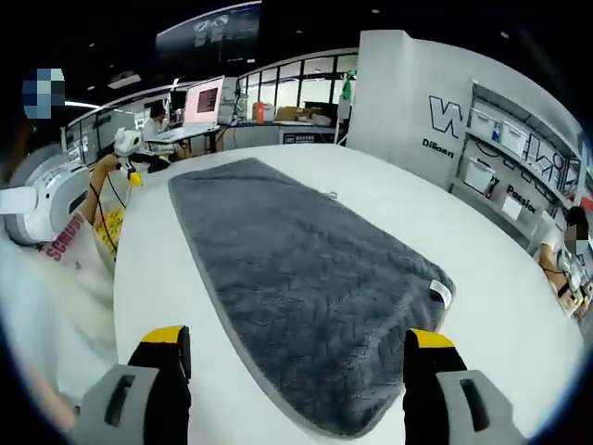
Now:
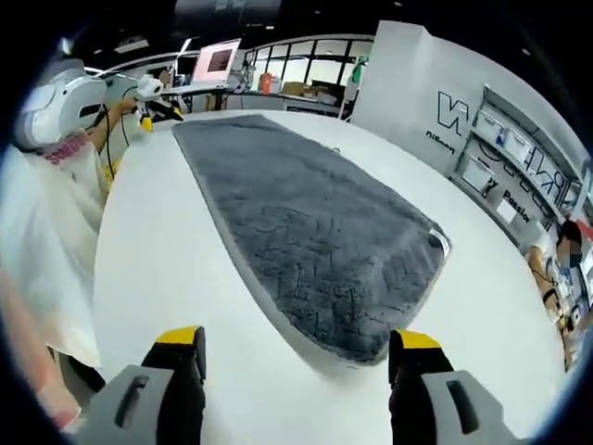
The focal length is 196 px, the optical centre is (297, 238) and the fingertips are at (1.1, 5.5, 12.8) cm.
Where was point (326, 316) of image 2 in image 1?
[322, 400]
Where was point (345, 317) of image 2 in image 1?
[339, 399]
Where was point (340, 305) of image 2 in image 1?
[335, 390]
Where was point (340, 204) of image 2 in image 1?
[338, 276]
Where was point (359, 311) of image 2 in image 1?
[352, 394]
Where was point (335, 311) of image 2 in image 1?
[331, 396]
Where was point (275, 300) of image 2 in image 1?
[278, 391]
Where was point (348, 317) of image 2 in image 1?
[342, 399]
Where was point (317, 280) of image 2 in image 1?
[314, 369]
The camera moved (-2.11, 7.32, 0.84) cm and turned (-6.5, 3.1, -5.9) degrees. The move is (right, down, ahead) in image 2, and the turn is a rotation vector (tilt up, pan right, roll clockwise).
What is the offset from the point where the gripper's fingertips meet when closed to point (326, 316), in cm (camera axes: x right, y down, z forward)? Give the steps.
In image 1: (322, 400)
Lens distortion: too large to triangulate
Estimated depth: about 13.6 cm
Right of the camera: about 2.1 cm
Down from the camera: about 5.8 cm
Offset = (right, down, depth) - fingertips = (2.1, 5.8, 13.6) - (1.1, 5.5, 12.8) = (1.0, 0.3, 0.8) cm
Between the fingers? maybe
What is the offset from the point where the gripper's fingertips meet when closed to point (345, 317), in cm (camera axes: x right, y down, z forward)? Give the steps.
In image 1: (339, 399)
Lens distortion: too large to triangulate
Estimated depth: about 13.7 cm
Right of the camera: about 3.6 cm
Down from the camera: about 6.0 cm
Offset = (right, down, depth) - fingertips = (3.6, 6.0, 13.7) - (1.1, 5.5, 12.8) = (2.5, 0.5, 0.9) cm
Between the fingers? maybe
